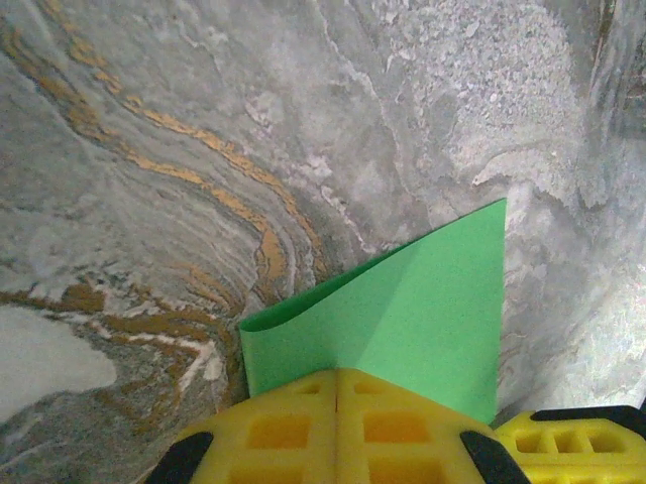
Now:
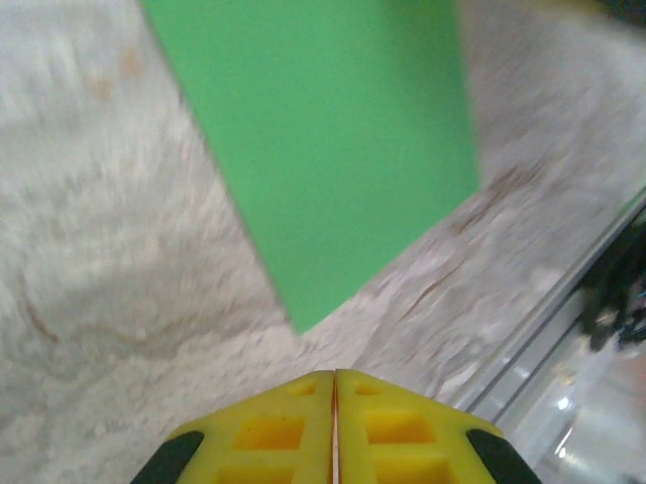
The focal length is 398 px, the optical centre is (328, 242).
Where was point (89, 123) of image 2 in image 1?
out of view
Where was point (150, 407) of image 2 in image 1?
out of view
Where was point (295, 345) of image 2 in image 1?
out of view
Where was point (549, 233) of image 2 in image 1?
out of view
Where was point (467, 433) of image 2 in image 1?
on the gripper
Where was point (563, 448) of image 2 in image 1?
out of view
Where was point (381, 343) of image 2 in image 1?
out of view
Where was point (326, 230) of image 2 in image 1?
out of view
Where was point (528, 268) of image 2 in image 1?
out of view
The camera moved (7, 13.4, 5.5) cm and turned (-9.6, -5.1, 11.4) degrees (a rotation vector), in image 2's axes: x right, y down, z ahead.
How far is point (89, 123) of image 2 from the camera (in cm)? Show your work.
Match in image 1: out of view, so can't triangulate
Depth ≈ 7.8 cm
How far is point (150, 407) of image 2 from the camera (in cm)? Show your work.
Match in image 1: out of view, so can't triangulate
Depth ≈ 9.9 cm
